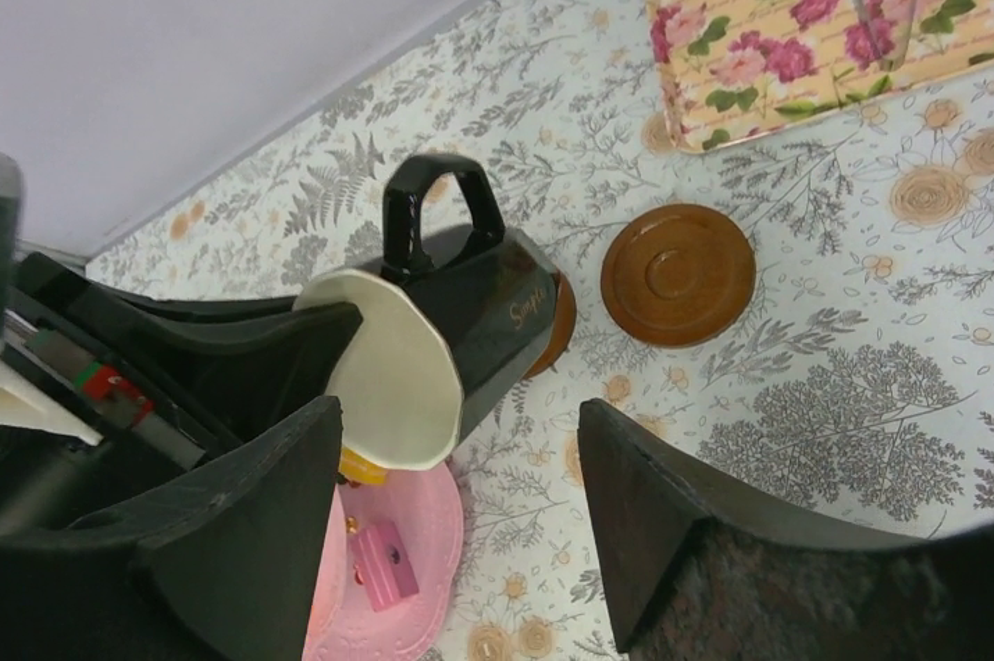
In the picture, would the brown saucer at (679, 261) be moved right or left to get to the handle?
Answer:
left
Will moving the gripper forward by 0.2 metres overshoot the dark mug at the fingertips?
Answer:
yes
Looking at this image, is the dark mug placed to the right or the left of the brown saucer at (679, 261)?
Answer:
left
